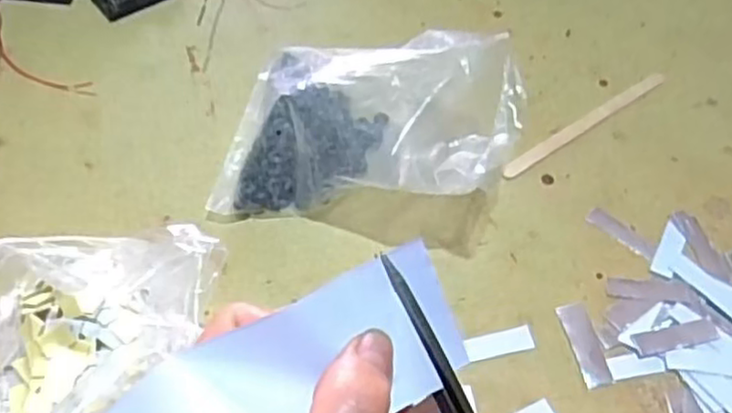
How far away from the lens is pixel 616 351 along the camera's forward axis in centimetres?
37.5

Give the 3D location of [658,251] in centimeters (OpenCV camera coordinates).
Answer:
(17.0, 2.6, 41.3)

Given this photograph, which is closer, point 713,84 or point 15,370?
point 15,370

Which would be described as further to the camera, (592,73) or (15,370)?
(592,73)

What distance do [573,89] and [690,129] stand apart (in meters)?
0.081

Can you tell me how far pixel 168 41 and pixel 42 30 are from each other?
0.085m

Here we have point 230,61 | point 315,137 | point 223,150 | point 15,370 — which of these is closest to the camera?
point 15,370

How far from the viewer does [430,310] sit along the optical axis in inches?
9.12

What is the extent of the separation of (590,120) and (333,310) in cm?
30.9

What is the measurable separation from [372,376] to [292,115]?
0.217m

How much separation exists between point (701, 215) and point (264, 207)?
26.4 cm

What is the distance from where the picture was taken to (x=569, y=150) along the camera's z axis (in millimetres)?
457

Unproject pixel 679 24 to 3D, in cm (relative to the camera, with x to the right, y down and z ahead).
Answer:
(24.0, -13.9, 54.4)

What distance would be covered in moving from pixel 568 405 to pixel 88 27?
0.394 m

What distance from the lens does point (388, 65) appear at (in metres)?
0.389

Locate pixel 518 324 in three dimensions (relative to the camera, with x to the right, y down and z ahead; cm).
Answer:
(8.1, 6.3, 37.9)

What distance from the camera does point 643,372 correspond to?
0.369 metres

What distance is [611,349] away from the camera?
37.5 centimetres

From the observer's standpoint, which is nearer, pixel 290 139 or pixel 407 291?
pixel 407 291

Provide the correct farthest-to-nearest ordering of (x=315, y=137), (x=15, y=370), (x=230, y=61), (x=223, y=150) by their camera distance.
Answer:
1. (x=230, y=61)
2. (x=223, y=150)
3. (x=315, y=137)
4. (x=15, y=370)

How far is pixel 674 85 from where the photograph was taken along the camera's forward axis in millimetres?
499

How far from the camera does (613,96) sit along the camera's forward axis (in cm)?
48.8

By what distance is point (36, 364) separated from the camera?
0.289m
